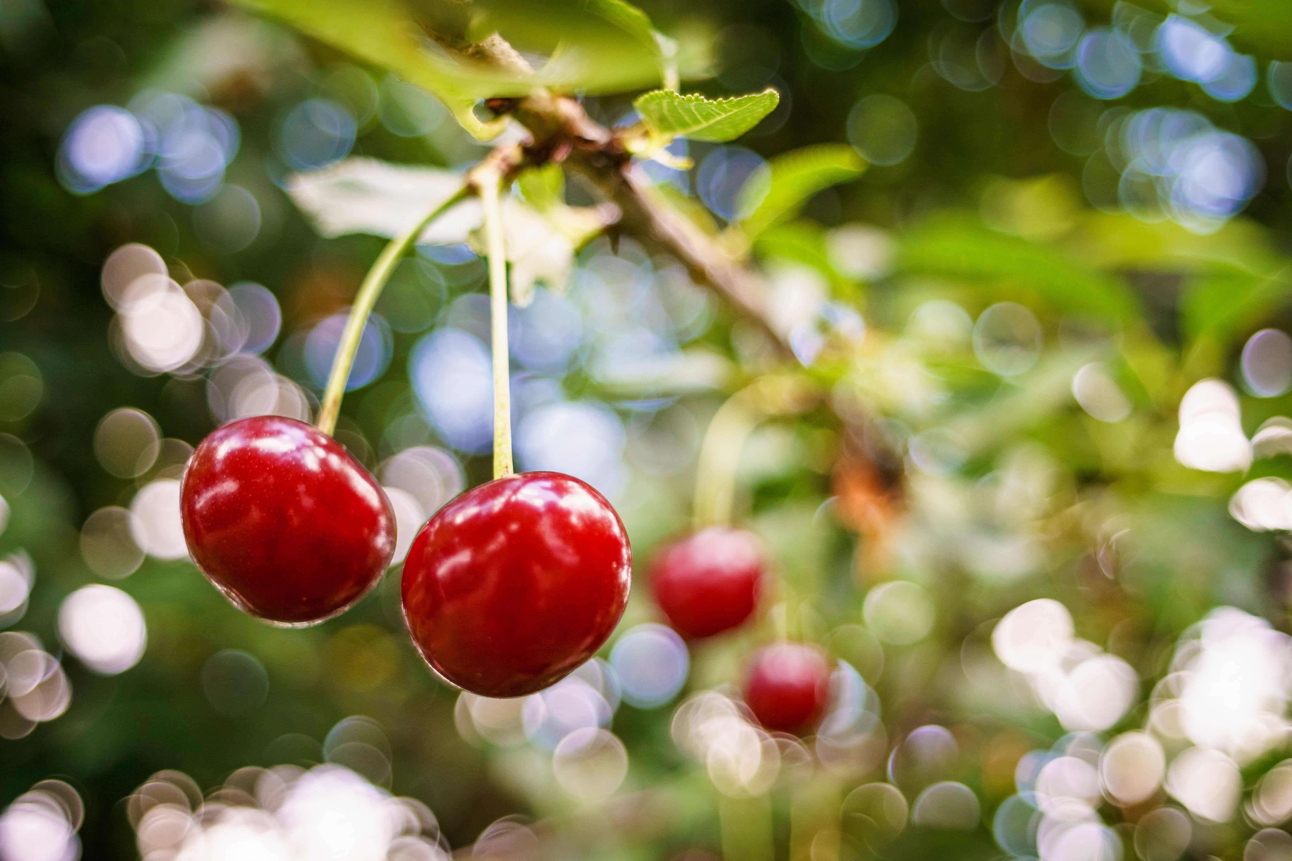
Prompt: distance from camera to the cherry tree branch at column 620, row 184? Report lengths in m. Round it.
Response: 0.10 metres

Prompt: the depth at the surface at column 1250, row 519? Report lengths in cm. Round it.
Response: 14 centimetres

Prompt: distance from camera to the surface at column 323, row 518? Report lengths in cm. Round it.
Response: 8 centimetres

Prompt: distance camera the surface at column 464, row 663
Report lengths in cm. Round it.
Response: 8 centimetres

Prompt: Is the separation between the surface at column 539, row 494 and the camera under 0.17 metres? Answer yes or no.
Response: Yes

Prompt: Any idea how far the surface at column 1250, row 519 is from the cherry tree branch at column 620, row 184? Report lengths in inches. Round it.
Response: 4 inches

